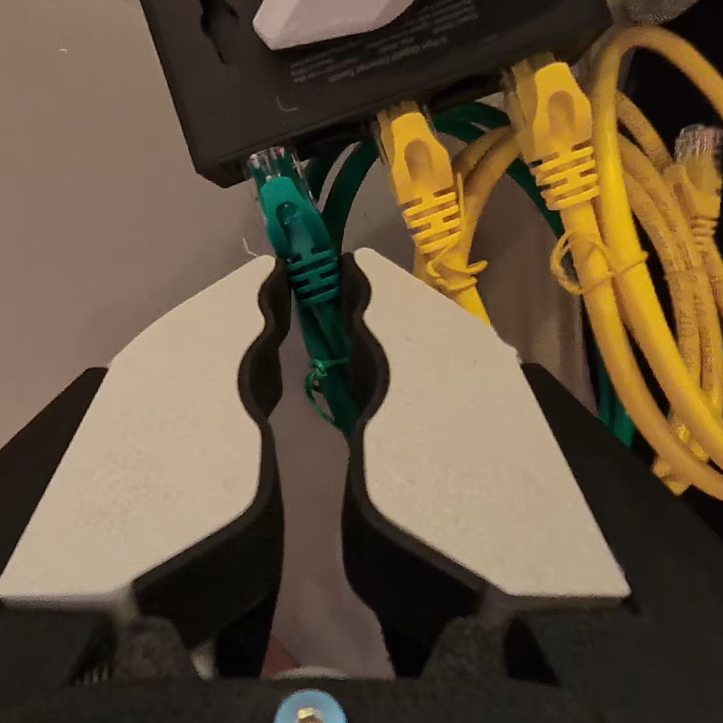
Input: what is the distance from camera to the loose yellow plug at pixel (698, 169) minus the distance to the black switch at pixel (216, 20)
Round it.
Output: 0.07 m.
Input: what is the distance from camera to point (721, 512) minus the distance to point (379, 317)
Round it.
Output: 0.22 m.
Input: what is the distance from camera to point (139, 126) minus the distance to point (642, 391)
Round it.
Output: 0.14 m.
Input: what is the distance from camera to point (37, 200) minus the distance to point (497, 542)
Round it.
Output: 0.19 m.
Input: Distance of point (69, 21) from the lens? Round it.
Output: 0.26 m.
